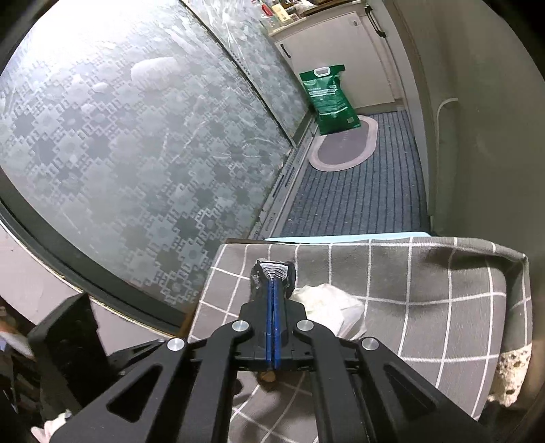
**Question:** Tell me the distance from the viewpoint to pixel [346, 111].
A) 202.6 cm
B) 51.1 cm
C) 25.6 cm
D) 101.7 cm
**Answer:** D

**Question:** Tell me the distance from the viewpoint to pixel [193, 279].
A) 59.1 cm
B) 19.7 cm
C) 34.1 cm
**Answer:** A

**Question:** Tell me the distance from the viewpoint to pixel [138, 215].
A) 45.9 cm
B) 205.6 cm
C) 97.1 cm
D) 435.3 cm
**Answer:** A

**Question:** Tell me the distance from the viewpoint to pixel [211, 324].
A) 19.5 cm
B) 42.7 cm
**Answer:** A

